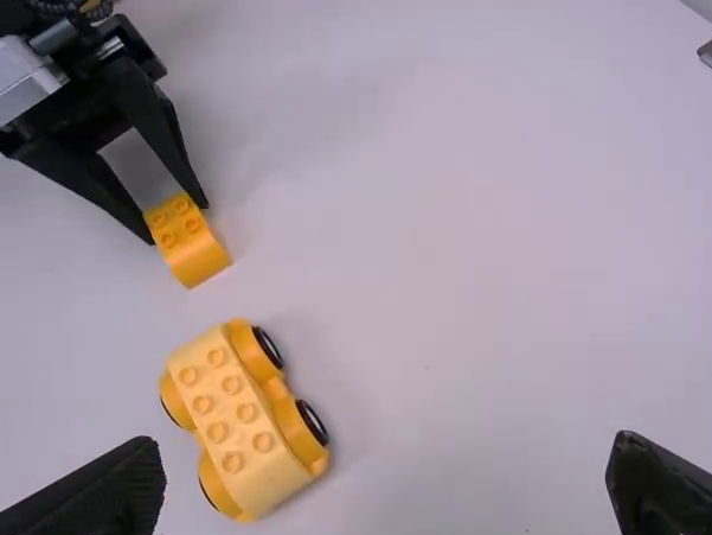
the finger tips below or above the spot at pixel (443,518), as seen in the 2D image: Above.
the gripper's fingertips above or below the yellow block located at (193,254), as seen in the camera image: Below.
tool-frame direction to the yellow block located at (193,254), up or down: Down.
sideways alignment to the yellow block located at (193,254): Left: 0.11 m.
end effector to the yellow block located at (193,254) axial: 0.18 m.
